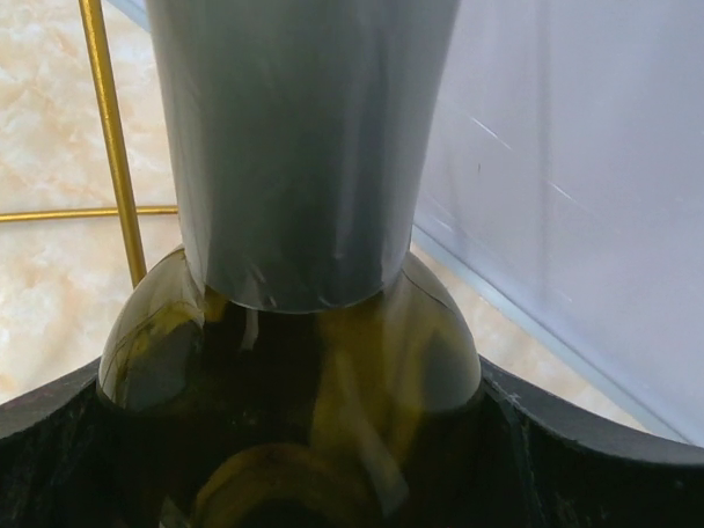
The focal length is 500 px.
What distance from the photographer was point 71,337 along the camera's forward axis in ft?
0.83

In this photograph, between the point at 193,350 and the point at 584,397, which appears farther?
the point at 584,397

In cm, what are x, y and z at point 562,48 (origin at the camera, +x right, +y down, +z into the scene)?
(7.2, -7.4, 17.9)

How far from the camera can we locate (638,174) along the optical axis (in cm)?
19.8

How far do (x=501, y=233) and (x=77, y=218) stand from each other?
237 millimetres

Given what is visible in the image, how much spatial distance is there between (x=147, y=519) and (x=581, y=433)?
0.230 ft

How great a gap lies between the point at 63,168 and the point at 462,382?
0.28 metres

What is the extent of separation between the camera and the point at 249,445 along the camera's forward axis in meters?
0.07

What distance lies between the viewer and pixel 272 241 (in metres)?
0.07

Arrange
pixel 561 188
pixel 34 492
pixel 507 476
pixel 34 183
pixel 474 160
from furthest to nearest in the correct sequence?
pixel 34 183
pixel 474 160
pixel 561 188
pixel 507 476
pixel 34 492

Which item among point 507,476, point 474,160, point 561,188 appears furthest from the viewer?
point 474,160

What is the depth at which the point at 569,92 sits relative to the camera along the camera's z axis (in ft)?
0.62

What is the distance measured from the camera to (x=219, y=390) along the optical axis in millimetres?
76

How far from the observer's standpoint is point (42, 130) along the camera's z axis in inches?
11.13

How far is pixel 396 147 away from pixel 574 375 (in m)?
0.27

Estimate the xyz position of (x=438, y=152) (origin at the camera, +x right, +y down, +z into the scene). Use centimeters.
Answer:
(4.4, -5.7, 26.3)

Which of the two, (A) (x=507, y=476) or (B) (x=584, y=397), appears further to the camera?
(B) (x=584, y=397)

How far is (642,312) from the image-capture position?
255mm

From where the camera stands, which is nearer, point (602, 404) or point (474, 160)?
point (474, 160)

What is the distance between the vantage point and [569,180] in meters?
0.22

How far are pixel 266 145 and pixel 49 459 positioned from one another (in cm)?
5.8

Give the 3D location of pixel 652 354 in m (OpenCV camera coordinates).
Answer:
(0.157, 0.048, 0.274)

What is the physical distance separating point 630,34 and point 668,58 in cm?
1.3
